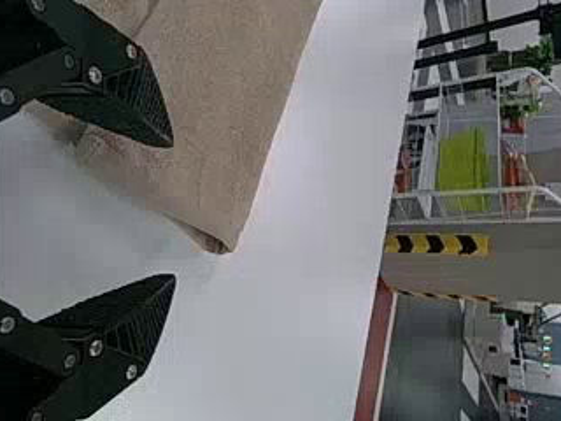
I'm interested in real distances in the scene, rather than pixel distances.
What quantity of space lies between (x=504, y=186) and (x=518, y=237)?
2.232ft

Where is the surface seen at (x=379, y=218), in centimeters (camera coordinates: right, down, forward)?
(17.1, 1.3, 64.3)

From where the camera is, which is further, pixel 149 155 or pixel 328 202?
pixel 328 202

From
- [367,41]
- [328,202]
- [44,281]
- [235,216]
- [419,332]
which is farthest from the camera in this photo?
[419,332]

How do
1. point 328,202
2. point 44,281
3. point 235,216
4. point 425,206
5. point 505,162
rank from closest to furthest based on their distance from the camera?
point 44,281, point 235,216, point 328,202, point 505,162, point 425,206

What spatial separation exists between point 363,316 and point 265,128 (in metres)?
0.348

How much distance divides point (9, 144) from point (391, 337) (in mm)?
3244

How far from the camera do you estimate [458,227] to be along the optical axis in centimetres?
217.5

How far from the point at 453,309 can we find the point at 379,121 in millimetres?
5508

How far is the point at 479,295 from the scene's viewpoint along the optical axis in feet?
8.557

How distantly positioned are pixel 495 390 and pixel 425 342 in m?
7.639

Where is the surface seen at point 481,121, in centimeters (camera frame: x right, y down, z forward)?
(109.9, -48.6, 198.9)

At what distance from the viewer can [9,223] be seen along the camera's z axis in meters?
0.203

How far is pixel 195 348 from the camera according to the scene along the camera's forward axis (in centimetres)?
30.1

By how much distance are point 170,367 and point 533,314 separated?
444.49 inches

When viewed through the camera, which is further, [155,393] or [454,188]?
[454,188]

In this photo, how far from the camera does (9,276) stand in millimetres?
203

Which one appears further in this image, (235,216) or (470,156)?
(470,156)

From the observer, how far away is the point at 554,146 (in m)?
2.206

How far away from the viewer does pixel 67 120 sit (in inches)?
8.94

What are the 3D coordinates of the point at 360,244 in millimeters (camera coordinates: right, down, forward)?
(122, 52, 573)

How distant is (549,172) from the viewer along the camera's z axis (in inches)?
84.12

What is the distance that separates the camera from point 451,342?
5210 mm
